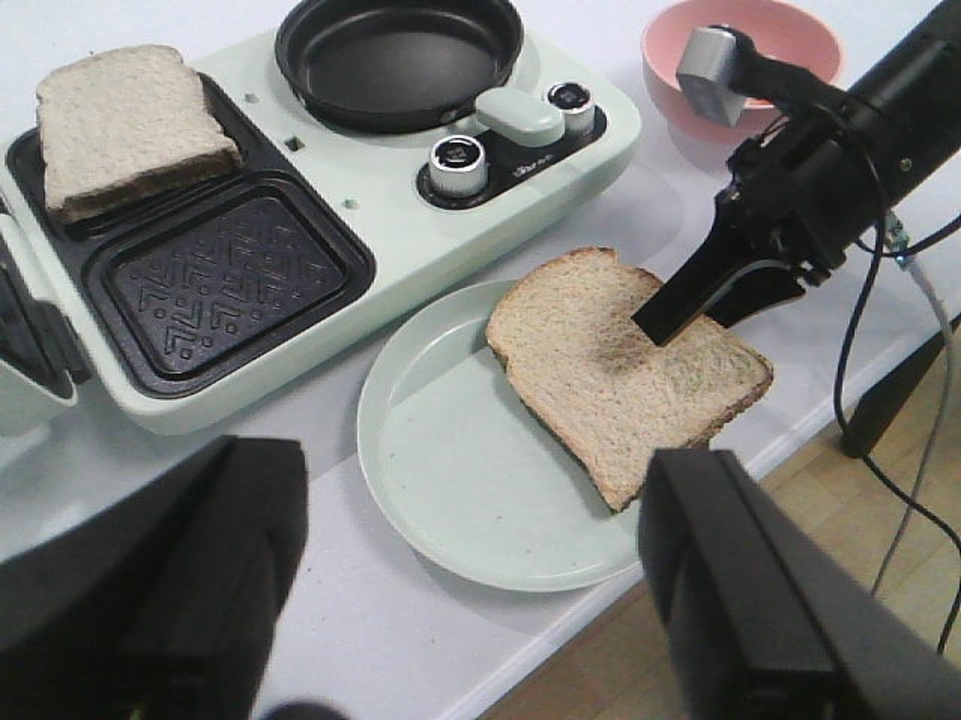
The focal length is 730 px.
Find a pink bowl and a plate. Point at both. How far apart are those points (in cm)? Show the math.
Pink bowl: pixel (786, 33), depth ≈ 54.1 cm
Plate: pixel (469, 476), depth ≈ 38.6 cm
Gap in the image plane ≈ 37.1 cm
Depth gap = 54.1 - 38.6 = 15.5 cm
Distance = √(gap in the image plane² + depth gap²) = √(37.1² + 15.5²) = 40.2 cm
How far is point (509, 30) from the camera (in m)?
0.506
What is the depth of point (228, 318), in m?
0.383
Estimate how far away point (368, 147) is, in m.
0.457
